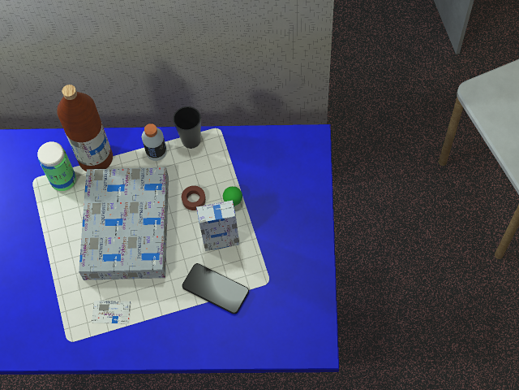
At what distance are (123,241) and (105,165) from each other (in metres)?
0.233

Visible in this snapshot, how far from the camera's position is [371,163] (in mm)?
3290

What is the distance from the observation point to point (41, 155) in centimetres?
222.5

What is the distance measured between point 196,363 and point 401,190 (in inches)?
52.16

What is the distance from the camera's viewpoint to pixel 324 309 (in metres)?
2.187

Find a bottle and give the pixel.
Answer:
[154,142]

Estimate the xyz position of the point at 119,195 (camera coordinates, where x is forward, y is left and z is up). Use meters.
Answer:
(2.271, 0.333, -0.001)

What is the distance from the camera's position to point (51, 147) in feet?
7.329

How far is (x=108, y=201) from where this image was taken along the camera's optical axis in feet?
7.431

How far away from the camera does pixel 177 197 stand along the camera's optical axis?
7.627ft

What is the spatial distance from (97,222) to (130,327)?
0.858 feet

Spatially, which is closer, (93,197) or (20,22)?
(93,197)

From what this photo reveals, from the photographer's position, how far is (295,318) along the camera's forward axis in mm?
2180

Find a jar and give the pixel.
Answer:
(57, 166)

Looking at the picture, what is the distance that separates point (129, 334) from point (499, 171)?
160.7 centimetres

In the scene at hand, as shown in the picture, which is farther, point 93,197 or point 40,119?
point 40,119

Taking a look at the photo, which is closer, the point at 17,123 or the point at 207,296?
the point at 207,296

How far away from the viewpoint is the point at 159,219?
2240 millimetres

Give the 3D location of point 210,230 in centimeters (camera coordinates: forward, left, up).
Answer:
(215.8, 11.1, -8.0)
